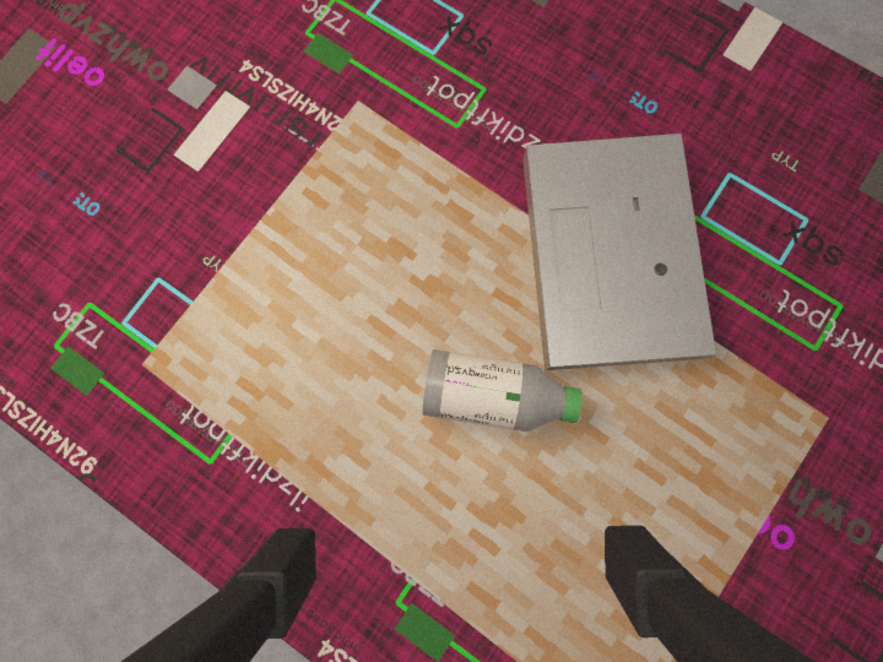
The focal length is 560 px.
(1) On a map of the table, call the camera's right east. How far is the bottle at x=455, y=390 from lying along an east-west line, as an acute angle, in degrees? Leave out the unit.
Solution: 9
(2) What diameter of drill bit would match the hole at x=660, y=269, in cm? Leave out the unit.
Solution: 1.2
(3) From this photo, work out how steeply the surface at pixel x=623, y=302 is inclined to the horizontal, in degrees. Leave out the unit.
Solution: 0
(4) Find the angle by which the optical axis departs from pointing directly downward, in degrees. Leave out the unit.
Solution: 10
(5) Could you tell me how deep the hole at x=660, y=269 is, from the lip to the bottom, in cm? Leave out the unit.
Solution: 1.9
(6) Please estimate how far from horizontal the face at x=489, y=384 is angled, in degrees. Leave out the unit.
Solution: 8
